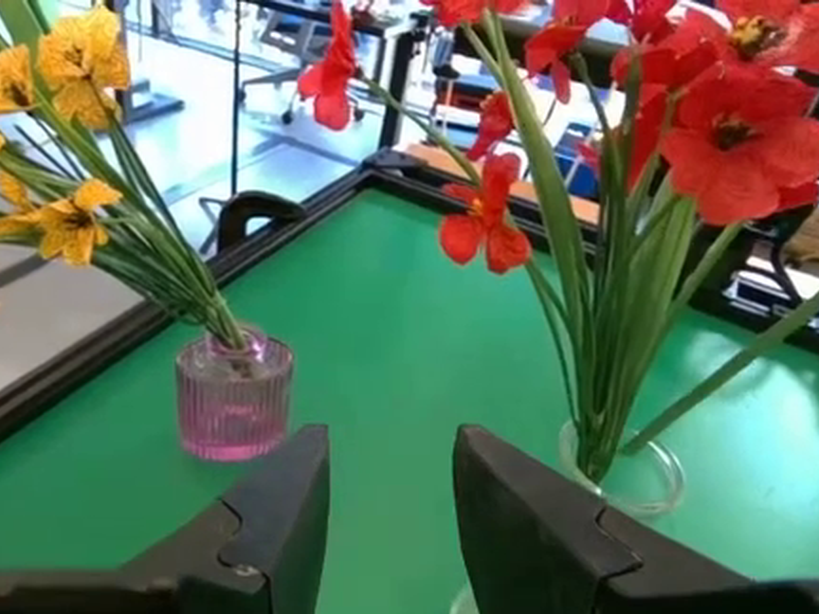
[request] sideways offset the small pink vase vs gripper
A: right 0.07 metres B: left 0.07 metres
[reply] B
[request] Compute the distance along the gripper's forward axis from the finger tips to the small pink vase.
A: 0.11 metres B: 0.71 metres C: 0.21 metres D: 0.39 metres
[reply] C
